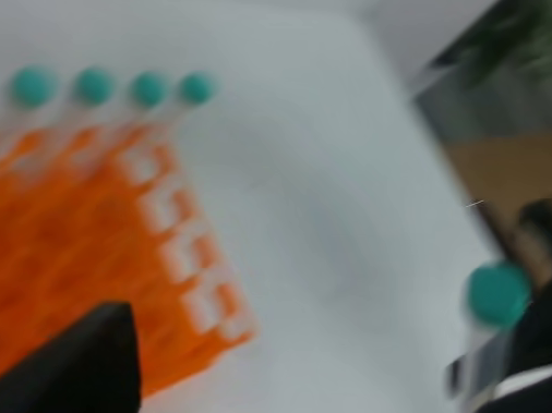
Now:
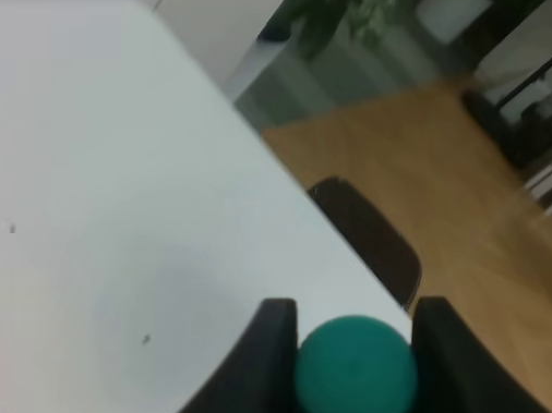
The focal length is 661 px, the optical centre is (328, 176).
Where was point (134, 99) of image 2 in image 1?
[345, 97]
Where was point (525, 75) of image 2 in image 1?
out of view
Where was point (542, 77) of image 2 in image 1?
out of view
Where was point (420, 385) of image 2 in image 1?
on the gripper
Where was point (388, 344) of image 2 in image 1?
on the gripper
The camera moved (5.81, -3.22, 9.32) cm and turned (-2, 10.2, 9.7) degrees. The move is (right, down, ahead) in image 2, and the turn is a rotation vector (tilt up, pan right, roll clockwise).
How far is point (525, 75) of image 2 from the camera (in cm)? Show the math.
In image 1: out of view, so can't triangulate
Depth by eye ≈ 401.7 cm
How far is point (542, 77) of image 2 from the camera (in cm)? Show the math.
In image 1: out of view, so can't triangulate
Depth by eye ≈ 393.7 cm
